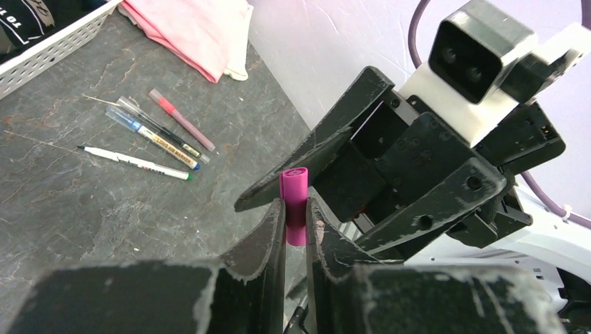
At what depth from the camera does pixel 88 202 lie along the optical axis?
0.319m

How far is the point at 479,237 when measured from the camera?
0.270m

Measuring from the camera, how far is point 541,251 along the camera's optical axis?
1.025 feet

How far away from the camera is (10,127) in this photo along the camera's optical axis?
11.62 inches

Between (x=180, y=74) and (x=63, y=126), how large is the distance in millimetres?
198

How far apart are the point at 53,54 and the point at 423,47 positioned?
576 millimetres

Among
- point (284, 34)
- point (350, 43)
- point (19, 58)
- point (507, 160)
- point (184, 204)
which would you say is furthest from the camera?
point (284, 34)

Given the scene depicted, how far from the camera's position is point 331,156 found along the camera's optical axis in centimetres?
21.0

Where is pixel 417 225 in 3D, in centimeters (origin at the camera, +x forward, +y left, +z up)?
(16.7, -6.5, -3.2)

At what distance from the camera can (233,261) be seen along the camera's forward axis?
76 mm

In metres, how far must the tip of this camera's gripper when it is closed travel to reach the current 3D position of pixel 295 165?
0.041

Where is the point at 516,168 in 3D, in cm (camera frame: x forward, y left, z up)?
(24.4, -17.7, 0.0)

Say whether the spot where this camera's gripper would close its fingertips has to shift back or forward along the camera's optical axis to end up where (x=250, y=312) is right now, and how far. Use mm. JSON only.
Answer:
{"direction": "back", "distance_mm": 97}

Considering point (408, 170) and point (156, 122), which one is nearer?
point (408, 170)

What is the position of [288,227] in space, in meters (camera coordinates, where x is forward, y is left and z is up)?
(0.147, 0.006, -0.029)

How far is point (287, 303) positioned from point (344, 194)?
1.019 ft

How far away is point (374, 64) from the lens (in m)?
0.626

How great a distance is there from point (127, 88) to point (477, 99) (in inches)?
16.34

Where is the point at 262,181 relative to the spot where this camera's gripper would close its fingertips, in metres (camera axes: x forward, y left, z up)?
(0.032, 0.021, 0.010)

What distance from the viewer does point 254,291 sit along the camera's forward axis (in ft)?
0.161

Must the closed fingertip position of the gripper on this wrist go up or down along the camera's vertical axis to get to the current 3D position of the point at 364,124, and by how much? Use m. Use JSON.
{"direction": "up", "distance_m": 0.049}

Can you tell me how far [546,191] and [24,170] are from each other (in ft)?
2.681

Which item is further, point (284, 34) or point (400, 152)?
point (284, 34)

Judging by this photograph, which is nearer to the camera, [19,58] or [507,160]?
[507,160]

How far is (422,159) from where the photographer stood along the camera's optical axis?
7.30 inches

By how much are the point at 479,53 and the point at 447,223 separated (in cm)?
9.3

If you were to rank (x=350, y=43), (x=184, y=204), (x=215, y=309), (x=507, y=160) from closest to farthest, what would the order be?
(x=215, y=309) < (x=507, y=160) < (x=184, y=204) < (x=350, y=43)
